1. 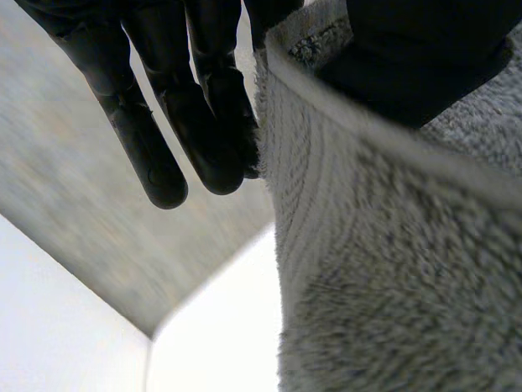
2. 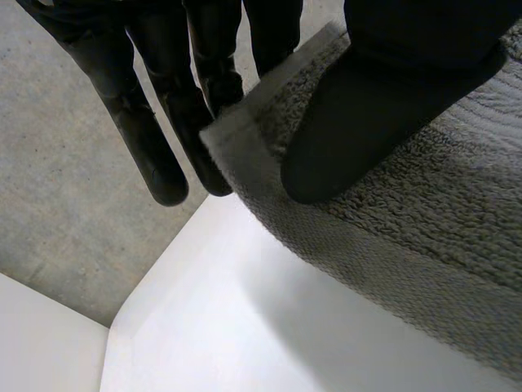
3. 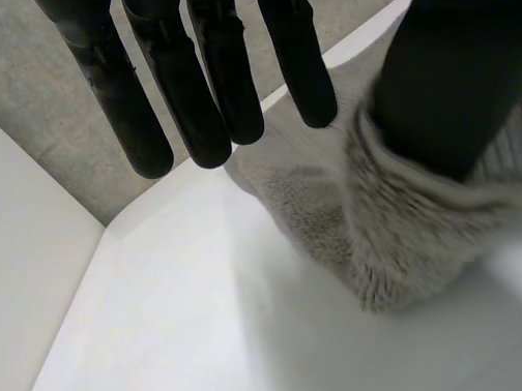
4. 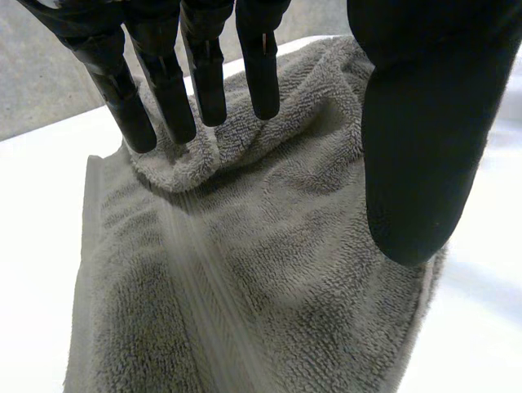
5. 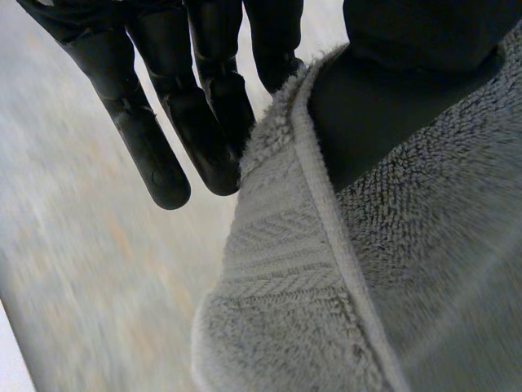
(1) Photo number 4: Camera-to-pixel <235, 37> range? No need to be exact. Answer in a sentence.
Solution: The range from the camera to pixel <235, 37> is 84 cm.
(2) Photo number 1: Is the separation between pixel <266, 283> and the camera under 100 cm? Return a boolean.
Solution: true
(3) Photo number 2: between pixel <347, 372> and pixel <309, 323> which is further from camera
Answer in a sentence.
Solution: Between pixel <347, 372> and pixel <309, 323>, the greater distance from the camera belongs to pixel <309, 323>.
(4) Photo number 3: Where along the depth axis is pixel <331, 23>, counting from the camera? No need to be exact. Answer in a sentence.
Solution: The estimated depth of pixel <331, 23> from the camera is 60 cm.
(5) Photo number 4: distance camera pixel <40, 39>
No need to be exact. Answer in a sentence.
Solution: The depth of pixel <40, 39> is 60 cm.
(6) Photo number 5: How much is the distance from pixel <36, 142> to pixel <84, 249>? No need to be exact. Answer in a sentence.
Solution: The Euclidean distance from pixel <36, 142> to pixel <84, 249> measures 26 cm.
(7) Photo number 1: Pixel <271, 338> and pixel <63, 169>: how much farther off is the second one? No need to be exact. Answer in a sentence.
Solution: The additional distance from the camera to pixel <63, 169>, beyond pixel <271, 338>, is 17 cm.
